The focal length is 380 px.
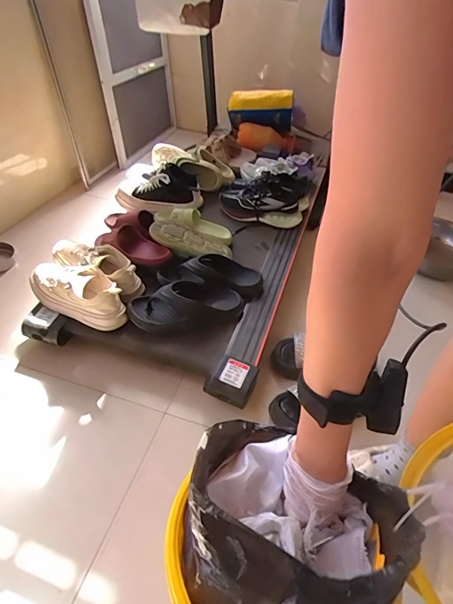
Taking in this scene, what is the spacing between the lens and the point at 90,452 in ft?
2.521

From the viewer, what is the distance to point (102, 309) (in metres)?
0.868

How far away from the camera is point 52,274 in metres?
0.915

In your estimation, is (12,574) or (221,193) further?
(221,193)

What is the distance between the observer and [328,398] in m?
0.348

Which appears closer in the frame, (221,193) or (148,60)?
(221,193)

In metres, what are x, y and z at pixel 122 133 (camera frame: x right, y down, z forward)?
(-0.493, -0.800, 1.788)

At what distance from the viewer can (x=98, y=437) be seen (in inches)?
31.13

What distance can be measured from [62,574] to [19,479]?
0.200 m

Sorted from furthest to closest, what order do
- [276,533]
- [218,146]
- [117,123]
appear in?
[117,123]
[218,146]
[276,533]

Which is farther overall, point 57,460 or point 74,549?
point 57,460

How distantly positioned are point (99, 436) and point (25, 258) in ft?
2.282

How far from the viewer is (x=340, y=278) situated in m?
0.287

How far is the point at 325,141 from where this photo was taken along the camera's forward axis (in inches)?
67.81

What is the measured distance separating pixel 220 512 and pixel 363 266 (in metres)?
0.277

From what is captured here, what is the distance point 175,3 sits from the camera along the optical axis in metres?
1.191

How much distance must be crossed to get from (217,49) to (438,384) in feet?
5.796

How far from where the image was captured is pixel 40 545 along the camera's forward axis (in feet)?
2.092

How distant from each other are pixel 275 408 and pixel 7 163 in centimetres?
163.2

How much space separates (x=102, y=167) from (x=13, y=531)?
1476mm

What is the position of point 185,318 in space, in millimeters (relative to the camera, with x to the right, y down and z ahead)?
(-99, 41, 912)

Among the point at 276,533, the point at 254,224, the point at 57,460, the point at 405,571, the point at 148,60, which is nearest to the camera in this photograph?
the point at 405,571

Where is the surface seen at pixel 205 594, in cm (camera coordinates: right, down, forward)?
(-2.1, 29.1, 37.4)
